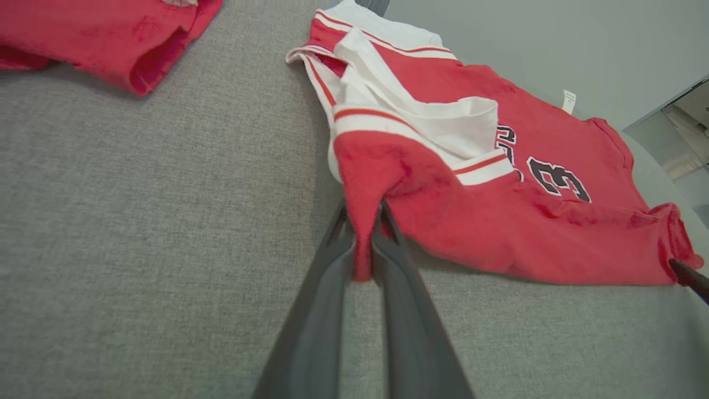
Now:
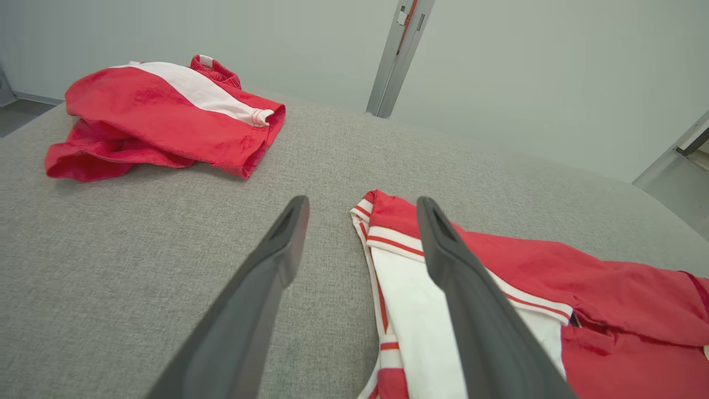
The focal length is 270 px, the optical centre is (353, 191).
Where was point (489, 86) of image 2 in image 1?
out of view
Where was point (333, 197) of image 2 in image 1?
[297, 135]
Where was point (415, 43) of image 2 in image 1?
out of view
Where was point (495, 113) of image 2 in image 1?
[505, 34]
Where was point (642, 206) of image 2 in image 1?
[644, 165]
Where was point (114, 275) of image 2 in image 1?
out of view
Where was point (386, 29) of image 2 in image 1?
out of view
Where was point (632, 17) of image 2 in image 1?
out of view
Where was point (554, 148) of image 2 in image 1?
[557, 85]
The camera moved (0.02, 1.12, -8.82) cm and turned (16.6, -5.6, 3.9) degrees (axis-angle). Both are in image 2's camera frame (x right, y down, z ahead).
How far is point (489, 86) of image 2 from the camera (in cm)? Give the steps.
Match in image 1: out of view, so can't triangulate
Estimated depth ≈ 70.9 cm
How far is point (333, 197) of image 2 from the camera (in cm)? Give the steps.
Match in image 1: (297, 135)
Lens distortion: small
Without the rotation = (297, 135) rotated by (-16.6, 5.6, -3.9) degrees = (324, 217)
Parallax in y = 217 - 197 = 20 px
Pixels from centre = 217 - 191 = 26 px
Depth = (focal length * move down - pixels from centre * move ahead) / parallax = (270 * 1.12 - 26 * (-8.82)) / 20 = (302.4 - (-229.32)) / 20 = 531.72 / 20 = 26.6 cm
